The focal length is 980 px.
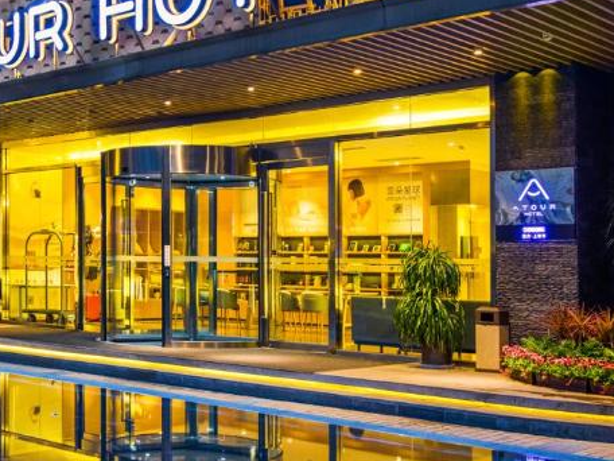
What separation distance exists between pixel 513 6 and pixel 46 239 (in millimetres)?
11529

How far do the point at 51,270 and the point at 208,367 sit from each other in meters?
7.27

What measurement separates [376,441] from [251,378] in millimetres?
4801

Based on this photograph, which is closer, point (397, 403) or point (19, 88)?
point (397, 403)

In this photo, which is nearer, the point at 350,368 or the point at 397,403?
the point at 397,403

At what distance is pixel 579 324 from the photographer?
34.8 feet

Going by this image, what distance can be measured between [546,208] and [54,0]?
823 cm

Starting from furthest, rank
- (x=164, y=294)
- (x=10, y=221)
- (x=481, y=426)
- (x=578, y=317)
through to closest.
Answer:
(x=10, y=221) > (x=164, y=294) > (x=578, y=317) > (x=481, y=426)

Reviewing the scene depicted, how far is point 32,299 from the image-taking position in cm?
1824

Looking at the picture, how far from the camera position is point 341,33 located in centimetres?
1015

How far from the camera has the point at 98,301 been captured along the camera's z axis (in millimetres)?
16681

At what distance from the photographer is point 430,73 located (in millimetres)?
12221

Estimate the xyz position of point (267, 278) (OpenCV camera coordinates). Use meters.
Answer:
(-0.58, 0.68, 14.01)

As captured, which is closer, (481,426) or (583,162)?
(481,426)

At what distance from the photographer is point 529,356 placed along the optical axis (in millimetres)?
10444

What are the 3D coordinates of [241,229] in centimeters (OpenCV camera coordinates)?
(-96, -1, 1428)

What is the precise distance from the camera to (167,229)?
1373 centimetres

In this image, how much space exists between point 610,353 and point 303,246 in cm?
507

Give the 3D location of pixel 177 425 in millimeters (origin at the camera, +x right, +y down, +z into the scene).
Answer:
(-920, 1377, 6896)

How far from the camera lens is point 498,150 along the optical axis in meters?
12.2

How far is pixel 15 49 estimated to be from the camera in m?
15.2

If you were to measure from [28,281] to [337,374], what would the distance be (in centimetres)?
933

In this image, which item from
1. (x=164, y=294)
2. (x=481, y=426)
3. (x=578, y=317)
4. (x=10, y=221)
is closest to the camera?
(x=481, y=426)
